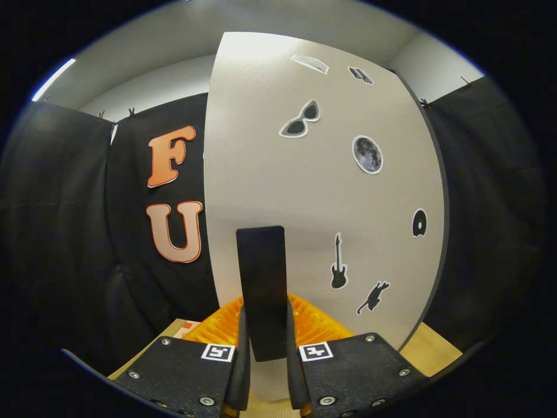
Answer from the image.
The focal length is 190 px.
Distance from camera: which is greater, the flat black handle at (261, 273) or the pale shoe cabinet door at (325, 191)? I'd go with the pale shoe cabinet door.
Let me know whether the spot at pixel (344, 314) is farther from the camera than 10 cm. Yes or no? Yes.
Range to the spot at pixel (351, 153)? 17.8 cm, roughly.
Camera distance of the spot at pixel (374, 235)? Roughly 18.2 cm.
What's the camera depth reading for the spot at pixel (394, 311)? Somewhere near 18.9 cm.
